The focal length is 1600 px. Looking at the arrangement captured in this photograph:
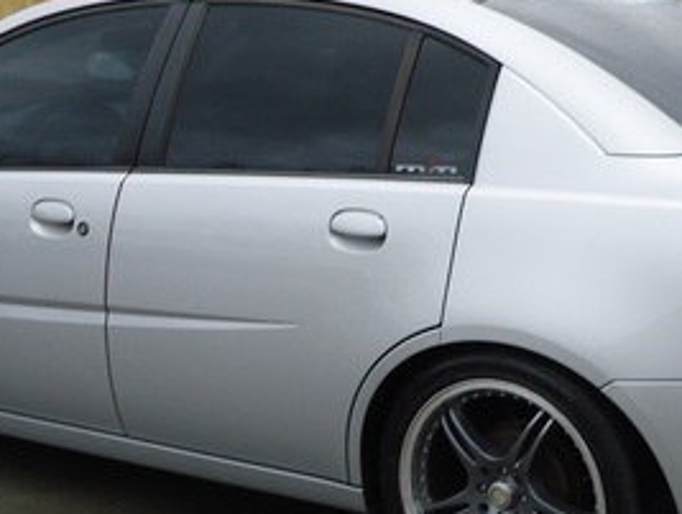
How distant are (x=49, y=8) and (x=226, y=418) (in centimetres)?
136

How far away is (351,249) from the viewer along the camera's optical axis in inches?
144

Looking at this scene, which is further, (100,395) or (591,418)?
(100,395)

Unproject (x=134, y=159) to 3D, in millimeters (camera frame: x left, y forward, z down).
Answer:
(537, 4176, -252)

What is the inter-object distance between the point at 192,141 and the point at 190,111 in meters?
0.09

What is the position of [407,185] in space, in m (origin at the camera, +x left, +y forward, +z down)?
(-0.15, 3.65, -0.16)

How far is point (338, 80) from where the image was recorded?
3.93m

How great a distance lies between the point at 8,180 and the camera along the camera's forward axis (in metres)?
4.41

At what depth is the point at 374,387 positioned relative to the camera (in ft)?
12.0

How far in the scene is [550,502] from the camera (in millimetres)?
3525

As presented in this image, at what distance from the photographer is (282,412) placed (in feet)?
12.6

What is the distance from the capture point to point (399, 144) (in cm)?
373

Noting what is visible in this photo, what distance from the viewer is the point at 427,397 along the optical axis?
3589 mm

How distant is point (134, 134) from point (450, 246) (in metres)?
1.10

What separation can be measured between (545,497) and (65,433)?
1466 millimetres

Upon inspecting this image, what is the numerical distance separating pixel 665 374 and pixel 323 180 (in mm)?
994

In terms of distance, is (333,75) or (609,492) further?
(333,75)

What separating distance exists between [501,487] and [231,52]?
53.6 inches

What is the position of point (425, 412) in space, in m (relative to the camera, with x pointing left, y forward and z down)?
(-0.19, 3.60, 0.35)

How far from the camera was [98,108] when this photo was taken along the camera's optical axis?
4.35m
